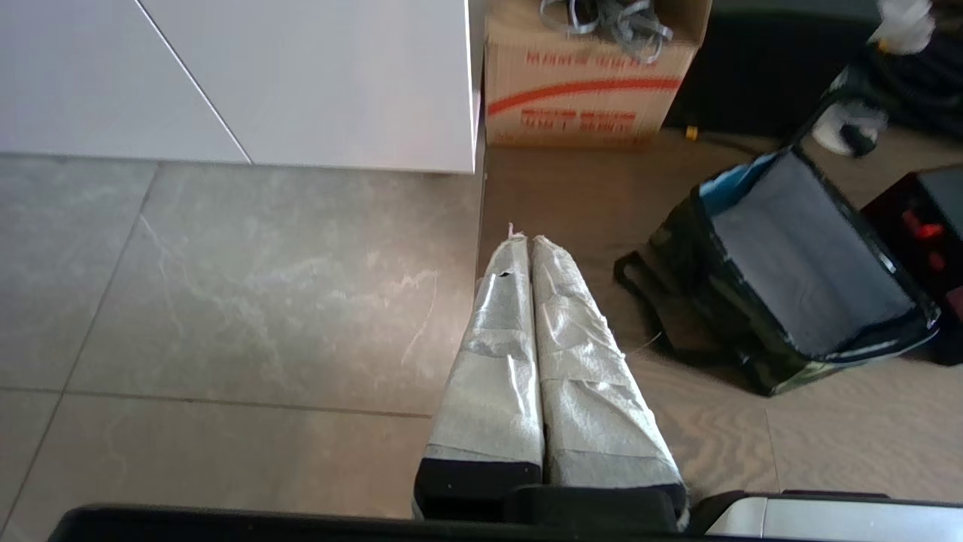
### Using the camera axes x right, y down, z forward, what are the x, y, z coordinates of the grey tile in mm?
[-752, -137, 842]

